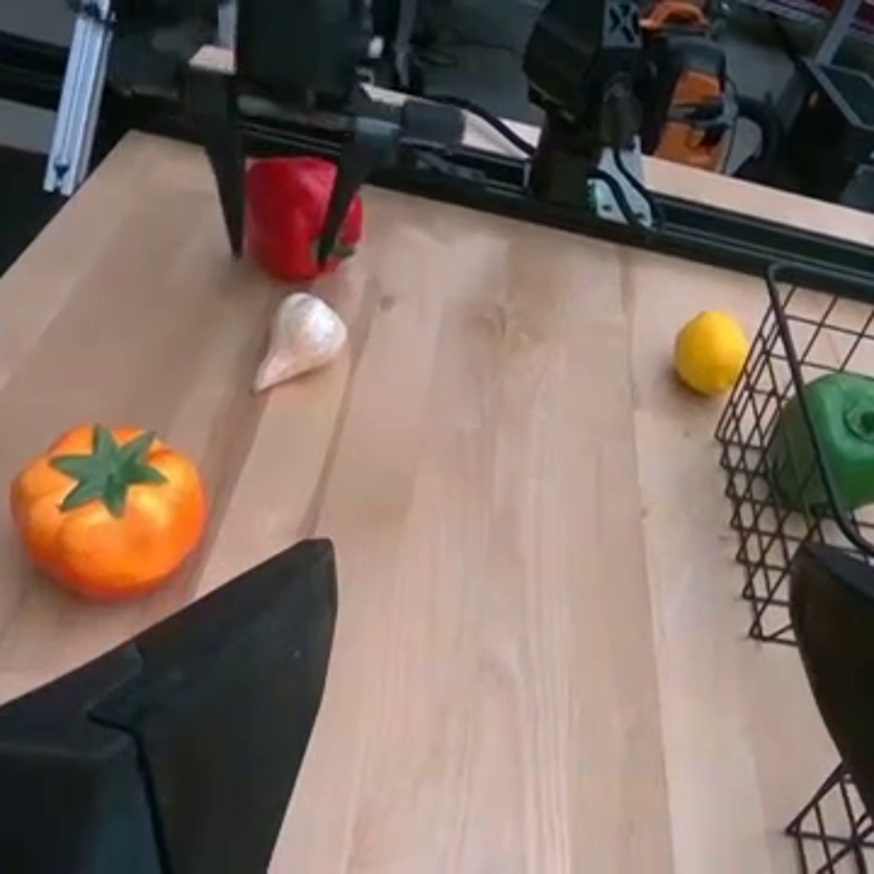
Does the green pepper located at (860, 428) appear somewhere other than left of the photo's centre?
Yes.
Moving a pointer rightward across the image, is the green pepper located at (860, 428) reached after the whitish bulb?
Yes.
